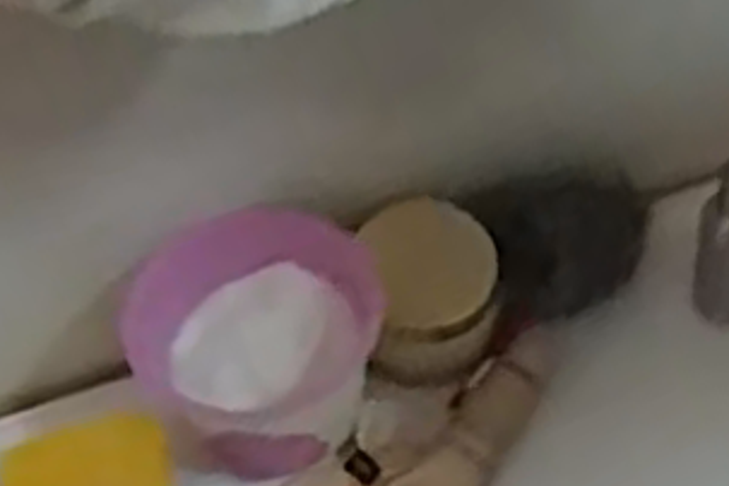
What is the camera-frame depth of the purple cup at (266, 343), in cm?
59.0
